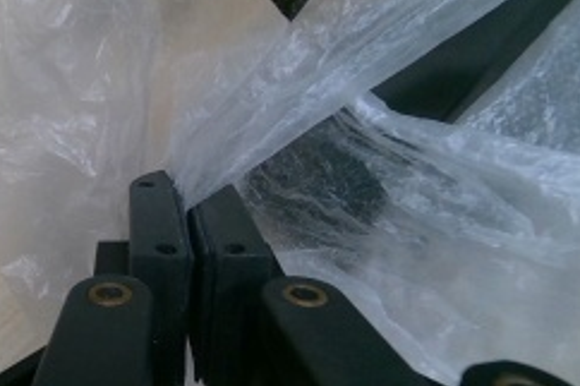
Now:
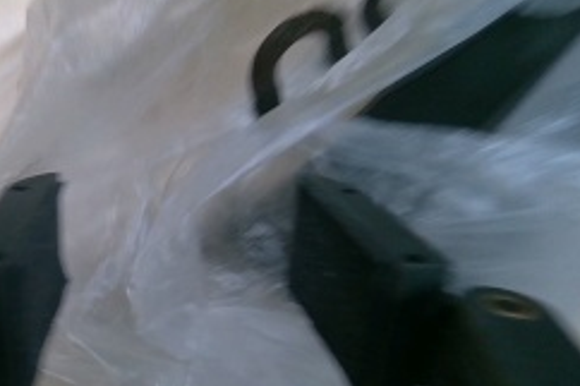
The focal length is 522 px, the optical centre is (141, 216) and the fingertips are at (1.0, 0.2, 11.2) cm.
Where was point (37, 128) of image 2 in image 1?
[13, 55]
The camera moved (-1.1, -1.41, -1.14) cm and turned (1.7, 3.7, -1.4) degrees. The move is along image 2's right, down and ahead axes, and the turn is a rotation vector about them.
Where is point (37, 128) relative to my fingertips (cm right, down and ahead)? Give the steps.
In image 1: (13, 55)
Lens distortion: small
Corrected for the turn = (13, 55) rotated by (-1.7, -3.7, 1.4) degrees = (-18, 66)
Shift in y = 66 − 128 = -62 px
Pixels from centre = 66 − 216 = -150 px
Depth = (focal length × move down − pixels from centre × move ahead) ÷ shift = (522 × (-1.41) − (-150) × (-1.14)) ÷ (-62) = (-736.02 − 171) ÷ (-62) = -907.02 ÷ (-62) = 14.6 cm
Right of the camera = (x − centre x) × depth ÷ focal length = (37 − 141) × 14.6 ÷ 522 = -2.9 cm
Down from the camera = (y − centre y) × depth ÷ focal length = (128 − 216) × 14.6 ÷ 522 = -2.5 cm
From the fingertips = (right, down, depth) − fingertips = (-2.9, -2.5, 14.6) − (1.0, 0.2, 11.2) = (-3.9, -2.7, 3.4) cm
Between the fingers? no
